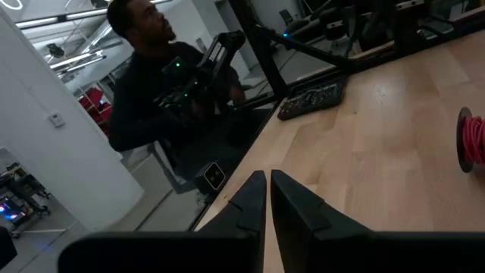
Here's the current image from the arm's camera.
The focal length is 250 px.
Q: How much reach is still needed along the approach axis to get level with the small black spool at (465,113)?
[A] 15 cm
[B] 8 cm
A: A
Q: How far do I shift left or right to line up with the small black spool at (465,113)?
[A] right: 22 cm
[B] left: 22 cm
A: A
